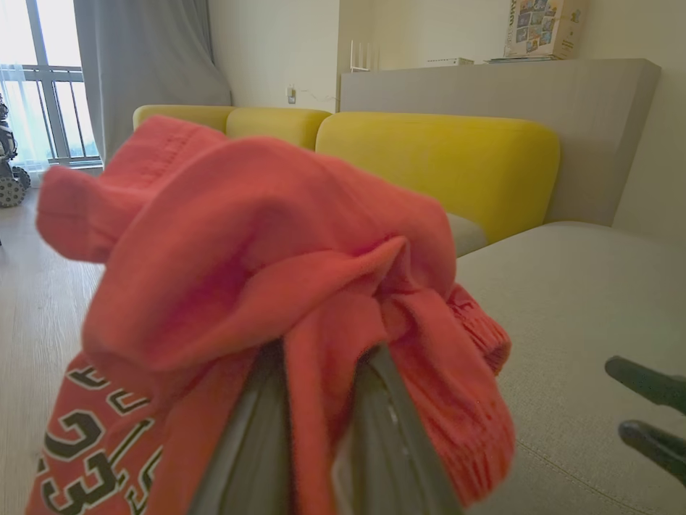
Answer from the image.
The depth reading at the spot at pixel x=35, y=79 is 2.66 metres.
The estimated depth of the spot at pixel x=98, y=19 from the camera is 2.55 metres.
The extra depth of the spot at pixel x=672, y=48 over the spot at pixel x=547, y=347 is 0.55 metres.
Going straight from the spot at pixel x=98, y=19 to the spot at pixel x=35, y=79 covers 0.74 metres.
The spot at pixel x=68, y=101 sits 2.84 metres from the camera.
